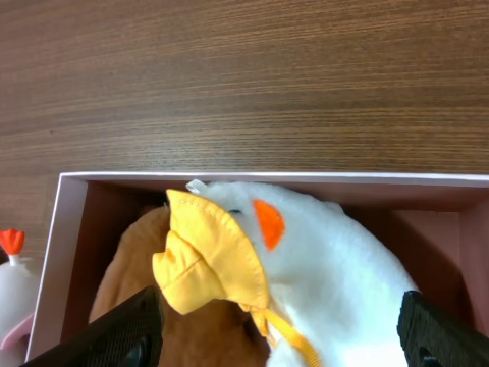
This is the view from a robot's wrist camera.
the white toy at pixel x=1, y=296 lateral side relative to the gripper:
left
the white toy at pixel x=1, y=296 forward separation from the jaw tips along the tool axis (centimetres):
9.2
